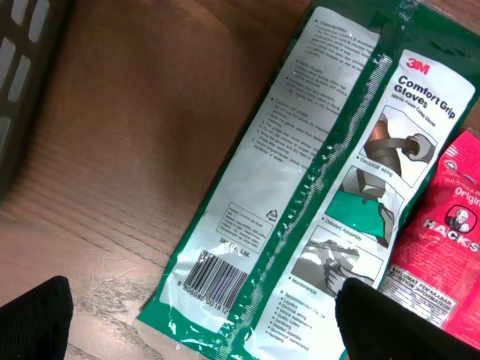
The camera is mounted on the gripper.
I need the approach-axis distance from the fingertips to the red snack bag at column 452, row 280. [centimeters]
9.0 centimeters.

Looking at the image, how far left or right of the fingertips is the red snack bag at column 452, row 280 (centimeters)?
Right 16.4 centimeters.

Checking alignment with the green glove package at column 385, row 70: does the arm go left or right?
Right.

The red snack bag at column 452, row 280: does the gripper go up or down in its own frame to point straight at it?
Down.

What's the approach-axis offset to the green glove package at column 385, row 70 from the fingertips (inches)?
6.6 inches.

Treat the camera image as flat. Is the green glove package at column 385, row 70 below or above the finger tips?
Above.

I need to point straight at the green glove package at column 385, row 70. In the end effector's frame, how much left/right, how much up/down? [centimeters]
Right 13.0 centimeters, up 4.2 centimeters.

